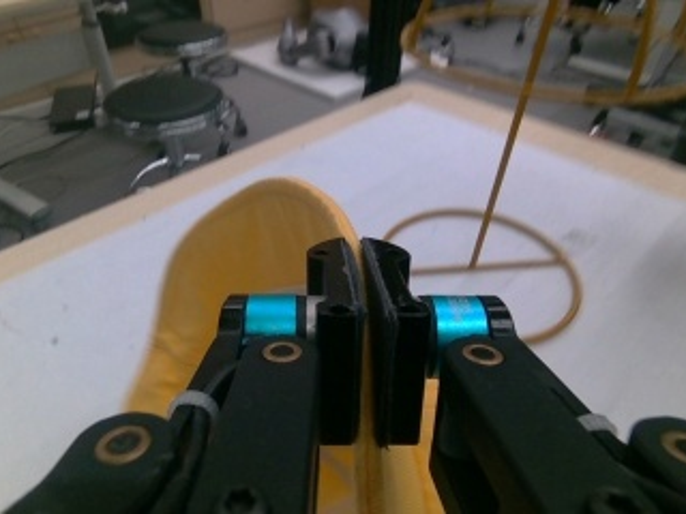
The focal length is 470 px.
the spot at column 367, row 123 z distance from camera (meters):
0.593
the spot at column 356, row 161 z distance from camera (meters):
0.522
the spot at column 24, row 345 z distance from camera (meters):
0.315
